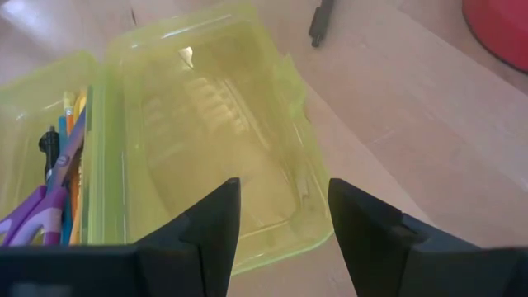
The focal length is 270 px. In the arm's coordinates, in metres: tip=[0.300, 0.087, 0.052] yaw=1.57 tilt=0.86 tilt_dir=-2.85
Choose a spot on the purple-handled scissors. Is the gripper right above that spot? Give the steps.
Purple-handled scissors: pixel (35, 215)
Where the gripper would land: (313, 221)
Offset right in the picture ~ -0.190 m
Offset up in the picture ~ 0.008 m
Picture right, in the arm's axes = (cos(yaw), sin(yaw)) = (cos(1.57), sin(1.57)) = (0.001, 1.000)
Picture up, in the arm's axes = (-sin(yaw), cos(yaw)) = (-1.000, 0.001)
Move = offset right * picture right + offset up * picture up = -0.190 * (0.001, 1.000) + 0.008 * (-1.000, 0.001) = (-0.008, -0.190) m
Target = tip + move = (0.300, 0.087) + (-0.008, -0.190) = (0.292, -0.103) m
Distance to move = sqrt((-0.008)**2 + (-0.190)**2) = 0.190 m
Lined up (within 0.02 m)? 0.190 >= 0.02, so no
